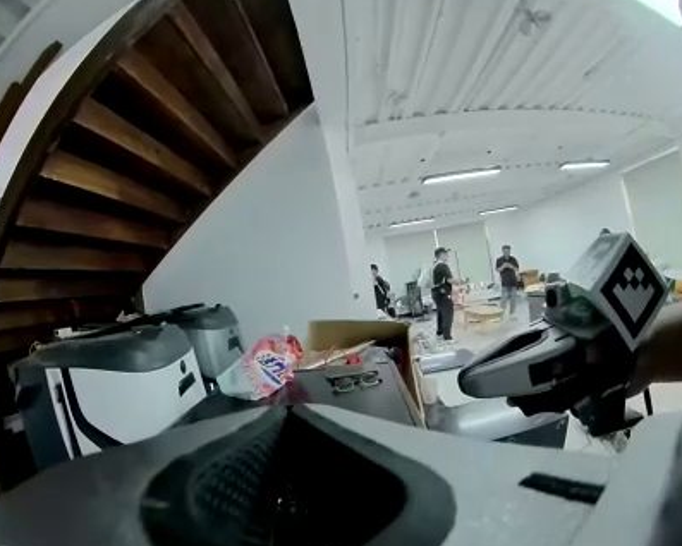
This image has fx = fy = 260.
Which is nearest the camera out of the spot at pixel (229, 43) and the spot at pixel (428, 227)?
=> the spot at pixel (229, 43)
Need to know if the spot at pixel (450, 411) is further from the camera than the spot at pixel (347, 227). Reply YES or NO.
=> NO
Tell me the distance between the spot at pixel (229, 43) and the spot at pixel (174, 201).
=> 1.10 metres
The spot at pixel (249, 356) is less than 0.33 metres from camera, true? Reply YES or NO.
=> NO
